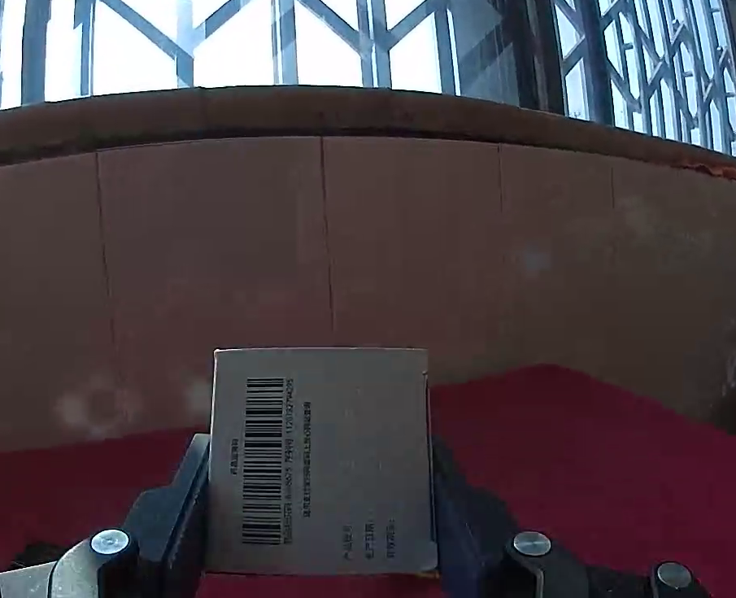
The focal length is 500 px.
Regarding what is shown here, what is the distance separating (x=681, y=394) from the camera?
725 millimetres

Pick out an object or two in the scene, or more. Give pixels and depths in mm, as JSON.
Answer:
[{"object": "grey barcode box", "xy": [324, 457], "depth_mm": 96}, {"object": "red cloth", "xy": [607, 464], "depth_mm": 320}]

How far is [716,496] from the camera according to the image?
25.7 cm

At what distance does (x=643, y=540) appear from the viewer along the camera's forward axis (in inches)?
9.15

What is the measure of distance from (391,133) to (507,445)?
0.32 m

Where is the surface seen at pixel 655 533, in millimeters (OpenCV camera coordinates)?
(174, 133, 237)

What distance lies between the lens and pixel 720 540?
0.707 ft

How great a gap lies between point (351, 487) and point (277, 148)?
36.8 centimetres

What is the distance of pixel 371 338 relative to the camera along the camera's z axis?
472 millimetres

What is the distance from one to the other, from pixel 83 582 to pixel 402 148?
1.474 ft

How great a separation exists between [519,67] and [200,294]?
20.70 inches

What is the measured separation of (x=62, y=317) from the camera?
359mm

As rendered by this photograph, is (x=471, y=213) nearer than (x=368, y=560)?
No

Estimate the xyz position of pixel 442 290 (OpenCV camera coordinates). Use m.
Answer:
(0.073, -0.009, 0.495)

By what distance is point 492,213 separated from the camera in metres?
0.51

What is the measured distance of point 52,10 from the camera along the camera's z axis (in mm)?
454

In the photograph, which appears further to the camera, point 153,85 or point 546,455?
point 153,85

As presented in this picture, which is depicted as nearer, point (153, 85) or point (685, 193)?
point (153, 85)
